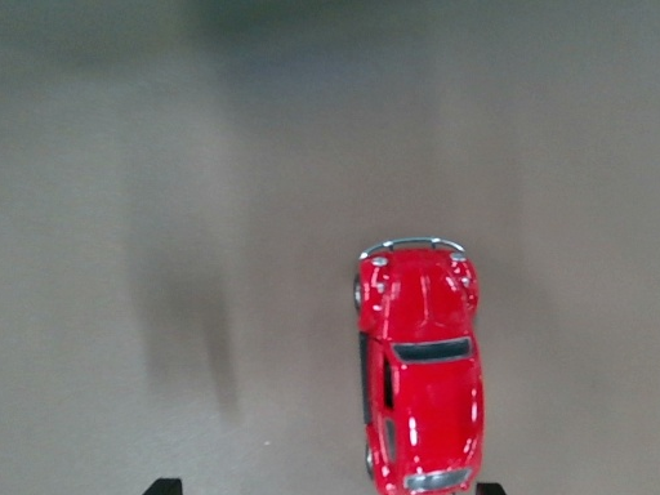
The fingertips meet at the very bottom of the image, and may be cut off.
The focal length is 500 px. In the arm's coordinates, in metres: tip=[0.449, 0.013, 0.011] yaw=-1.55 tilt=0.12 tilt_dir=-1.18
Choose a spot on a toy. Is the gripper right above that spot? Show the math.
Toy: pixel (423, 393)
Where the gripper would land: (329, 457)
Gap right in the picture ≈ 0.029 m
Gap up in the picture ≈ 0.033 m
Picture right, in the arm's axes = (cos(yaw), sin(yaw)) = (cos(-1.55), sin(-1.55)) = (0.021, -1.000)
Picture up, in the arm's axes = (-sin(yaw), cos(yaw)) = (1.000, 0.021)
Move = gap right × picture right + gap up × picture up = 0.029 × (0.021, -1.000) + 0.033 × (1.000, 0.021) = (0.034, -0.028) m
Goal = tip + move = (0.449, 0.013) + (0.034, -0.028) = (0.483, -0.015) m
Length of the move = √(0.034² + (-0.028)²) = 0.044 m
Lined up (within 0.02 m)? 0.044 ≥ 0.02, so no
